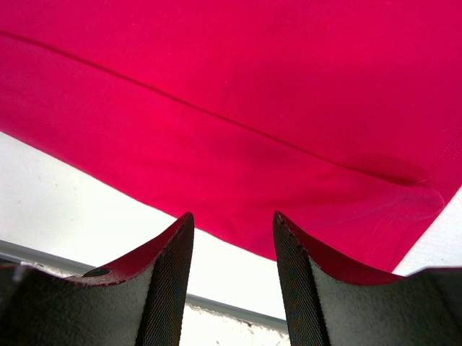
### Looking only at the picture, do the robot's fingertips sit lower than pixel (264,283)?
No.

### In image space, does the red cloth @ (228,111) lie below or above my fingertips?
Above.

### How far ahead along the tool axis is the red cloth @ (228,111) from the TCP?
0.097 meters.

